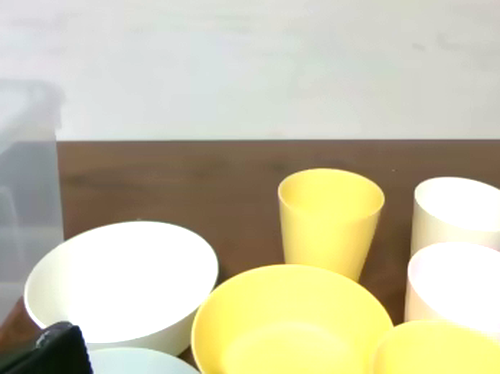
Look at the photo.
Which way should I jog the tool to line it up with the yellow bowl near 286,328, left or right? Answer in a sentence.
To grasp the yellow bowl near 286,328, the jaws have to slide left.
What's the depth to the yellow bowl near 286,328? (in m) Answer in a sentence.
The yellow bowl near 286,328 lies at roughly 0.332 m from the camera.
